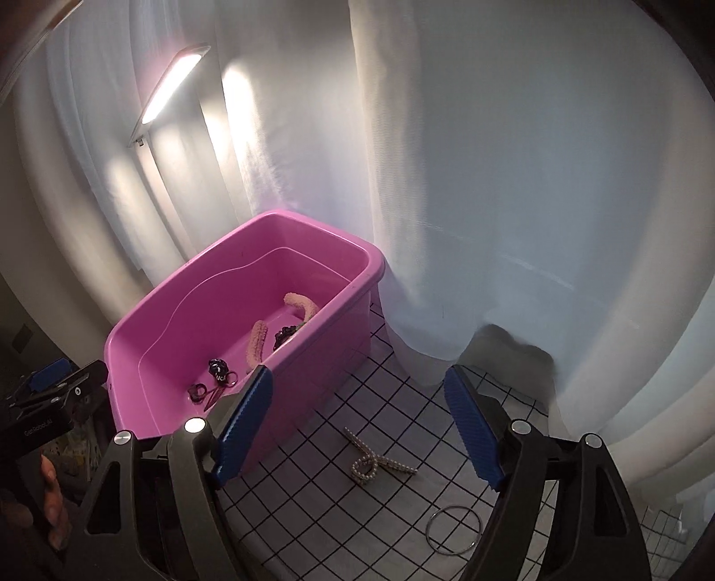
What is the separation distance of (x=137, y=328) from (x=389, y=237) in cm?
37.4

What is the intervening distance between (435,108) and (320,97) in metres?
0.214

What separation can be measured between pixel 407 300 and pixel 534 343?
0.185 metres

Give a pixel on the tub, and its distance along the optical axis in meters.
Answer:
(179, 277), 0.341 meters

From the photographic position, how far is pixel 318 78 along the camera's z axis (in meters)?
0.255

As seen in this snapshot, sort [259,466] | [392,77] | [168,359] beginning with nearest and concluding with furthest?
[392,77] < [259,466] < [168,359]

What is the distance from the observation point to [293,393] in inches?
11.67

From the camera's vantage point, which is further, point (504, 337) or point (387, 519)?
point (504, 337)

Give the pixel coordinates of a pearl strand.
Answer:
(380,461)

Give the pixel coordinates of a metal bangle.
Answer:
(454, 530)

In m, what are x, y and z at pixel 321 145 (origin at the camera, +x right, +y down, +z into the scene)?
(-0.054, -0.218, 0.331)

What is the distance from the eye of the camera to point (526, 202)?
0.215 m

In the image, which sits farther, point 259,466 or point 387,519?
point 259,466

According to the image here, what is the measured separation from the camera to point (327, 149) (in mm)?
336

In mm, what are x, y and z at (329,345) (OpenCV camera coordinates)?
(-35, 46, 304)

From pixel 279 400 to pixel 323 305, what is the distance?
22.6cm

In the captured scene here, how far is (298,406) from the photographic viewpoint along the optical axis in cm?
32.5

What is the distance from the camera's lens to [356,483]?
302 mm

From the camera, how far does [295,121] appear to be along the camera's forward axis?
0.293 metres

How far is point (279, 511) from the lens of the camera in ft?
0.916
